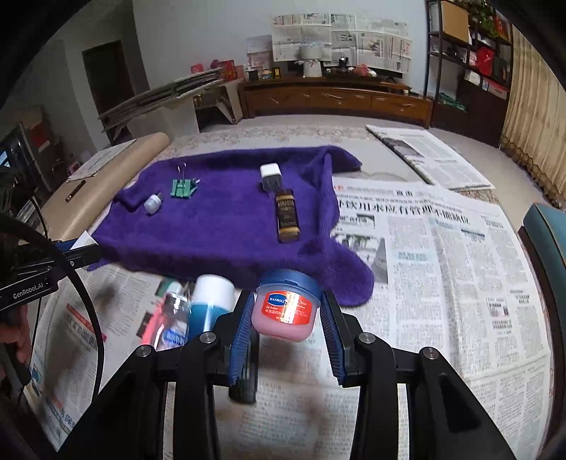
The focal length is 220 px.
> If a person carried the blue lid to the towel seen at (223, 232), would they be moving it farther from the camera or closer to the camera?
farther
> The gripper's maximum opening is 0.52 in. Is the pink lip-balm jar too wide to go between the fingers? Return a boolean.
True
> Thinking about the blue lid, would the brown bottle need to go farther away from the camera or closer to the camera to end up in the same spot?
closer
> If the towel seen at (223, 232) is the reference, is the pink lip-balm jar farther from the camera or closer?
closer
> Answer up or down. In the frame, which way is the pink lip-balm jar from the towel seen at (223, 232)?
down
